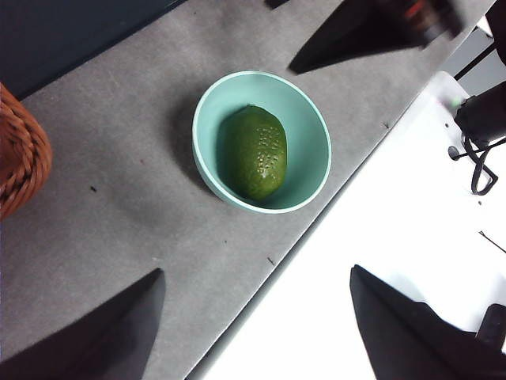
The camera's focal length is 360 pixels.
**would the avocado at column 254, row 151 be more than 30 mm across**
Yep

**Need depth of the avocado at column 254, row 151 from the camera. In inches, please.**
11.1 in

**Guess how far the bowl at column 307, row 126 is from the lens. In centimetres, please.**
32.4 cm

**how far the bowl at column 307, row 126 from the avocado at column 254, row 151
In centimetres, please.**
6.8 cm

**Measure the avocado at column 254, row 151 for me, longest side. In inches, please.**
3.2 in

